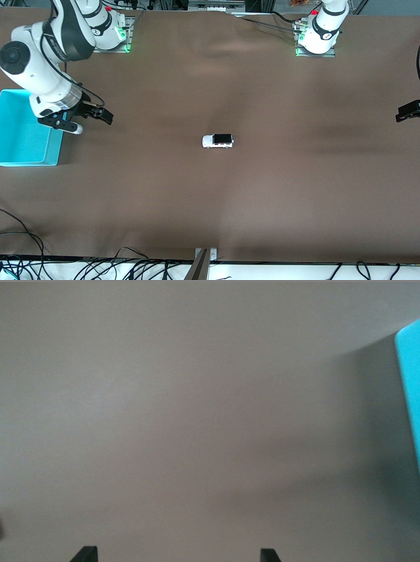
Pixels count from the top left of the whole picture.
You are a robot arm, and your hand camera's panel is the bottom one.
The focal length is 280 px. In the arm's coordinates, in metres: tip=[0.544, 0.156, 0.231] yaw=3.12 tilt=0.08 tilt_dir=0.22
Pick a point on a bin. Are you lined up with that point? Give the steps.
Bin: at (414, 401)
Going straight down, the gripper lands at: (203, 472)
Gap right in the image ≈ 0.267 m
Gap up in the image ≈ 0.097 m
Image right, in the arm's axes = (cos(yaw), sin(yaw)) = (cos(3.12), sin(3.12)) = (-1.000, 0.022)
Image up, in the arm's axes = (-sin(yaw), cos(yaw)) = (-0.022, -1.000)
Move = gap right × image right + gap up × image up = 0.267 × (-1.000, 0.022) + 0.097 × (-0.022, -1.000) = (-0.269, -0.091) m
New position = tip + move = (0.544, 0.156) + (-0.269, -0.091) = (0.275, 0.065) m
Distance to move = √((-0.269)² + (-0.091)²) = 0.284 m
Lined up (within 0.02 m)? 0.284 ≥ 0.02, so no
